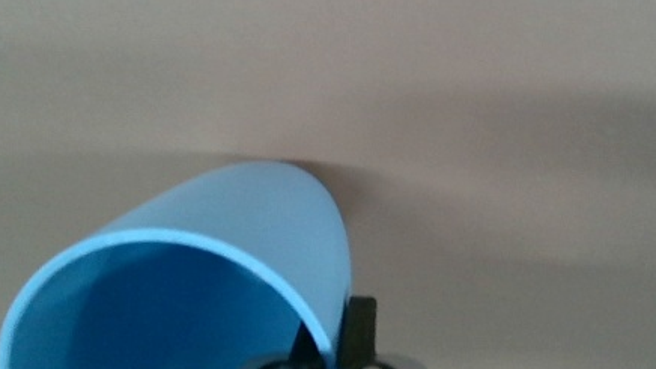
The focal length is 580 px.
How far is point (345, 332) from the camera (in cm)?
13.7
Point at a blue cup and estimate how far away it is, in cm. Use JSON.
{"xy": [200, 283], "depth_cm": 20.5}
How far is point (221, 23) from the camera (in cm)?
21.7
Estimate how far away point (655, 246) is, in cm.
22.9
